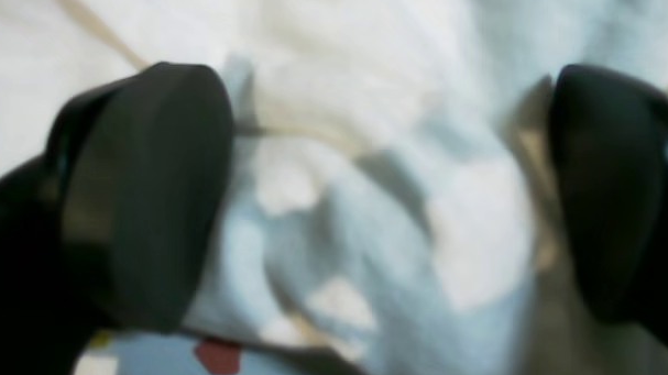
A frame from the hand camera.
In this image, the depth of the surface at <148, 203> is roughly 8 centimetres.
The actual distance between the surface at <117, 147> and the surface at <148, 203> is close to 1 centimetre.
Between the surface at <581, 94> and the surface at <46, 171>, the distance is 8 centimetres.
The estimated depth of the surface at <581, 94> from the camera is 9 centimetres.
